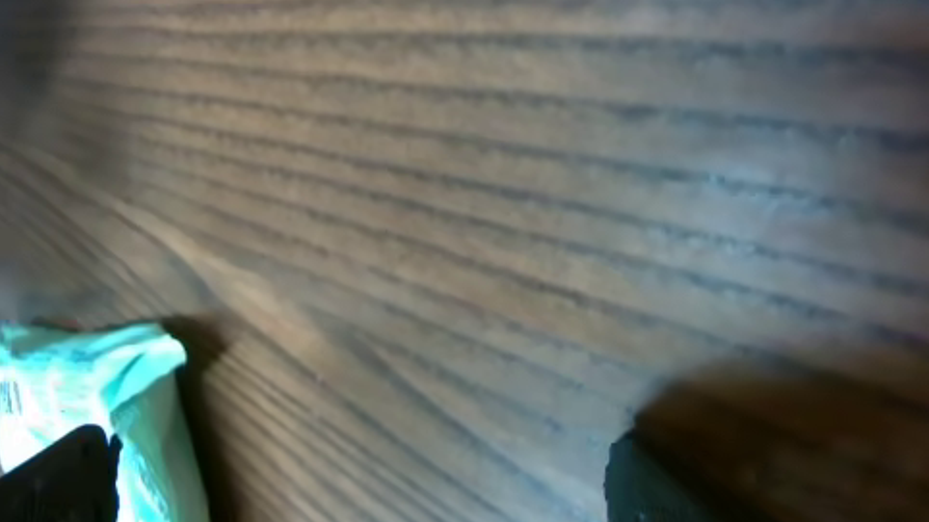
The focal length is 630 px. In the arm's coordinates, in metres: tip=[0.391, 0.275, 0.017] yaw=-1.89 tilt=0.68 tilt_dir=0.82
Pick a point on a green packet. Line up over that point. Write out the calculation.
Green packet: at (70, 380)
Going straight down, the gripper lands at: (463, 402)
Error right in the image: about -0.093 m
Error up in the image: about -0.011 m (measured parallel to the ground, though from here the point appears above the landing spot)
Image right, in the arm's axes = (cos(yaw), sin(yaw)) = (cos(-1.89), sin(-1.89)) = (-0.314, -0.949)
Image up, in the arm's axes = (-sin(yaw), cos(yaw)) = (0.949, -0.314)
Move = error right * image right + error up * image up = -0.093 * (-0.314, -0.949) + (-0.011) * (0.949, -0.314) = (0.019, 0.092) m
Goal = tip + move = (0.391, 0.275) + (0.019, 0.092) = (0.410, 0.367) m
Distance to move = sqrt(0.019^2 + 0.092^2) = 0.094 m
Already lined up (within 0.02 m)? 0.094 >= 0.02, so no
